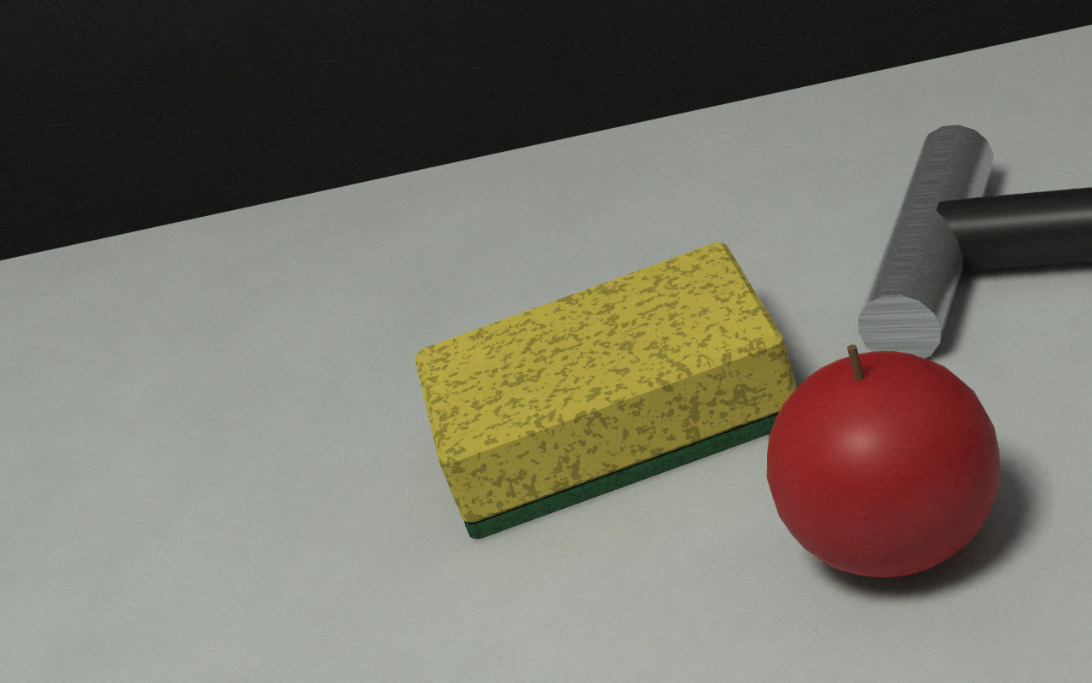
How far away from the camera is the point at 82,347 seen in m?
0.795

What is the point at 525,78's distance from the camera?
39.87 inches

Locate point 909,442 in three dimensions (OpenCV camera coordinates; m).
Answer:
(0.094, 0.026, 0.483)

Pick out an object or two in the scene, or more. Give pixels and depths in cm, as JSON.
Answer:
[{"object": "hammer", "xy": [961, 239], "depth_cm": 61.8}]

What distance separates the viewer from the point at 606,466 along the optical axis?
585 mm

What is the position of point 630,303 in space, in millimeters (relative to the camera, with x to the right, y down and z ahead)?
(28, -13, 619)

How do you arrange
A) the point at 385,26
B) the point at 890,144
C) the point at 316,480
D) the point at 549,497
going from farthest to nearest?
the point at 385,26 > the point at 890,144 > the point at 316,480 > the point at 549,497

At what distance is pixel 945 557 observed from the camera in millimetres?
500

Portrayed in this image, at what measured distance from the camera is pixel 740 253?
692 millimetres

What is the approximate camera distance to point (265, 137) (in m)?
1.055

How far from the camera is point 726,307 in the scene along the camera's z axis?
0.598 meters

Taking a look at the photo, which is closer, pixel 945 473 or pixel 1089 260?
pixel 945 473

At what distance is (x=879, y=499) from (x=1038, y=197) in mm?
174

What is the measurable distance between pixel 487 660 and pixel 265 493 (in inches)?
5.67

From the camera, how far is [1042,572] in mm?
501

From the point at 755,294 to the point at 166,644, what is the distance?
0.721ft

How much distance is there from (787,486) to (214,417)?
284mm

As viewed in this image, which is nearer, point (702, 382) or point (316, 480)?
point (702, 382)
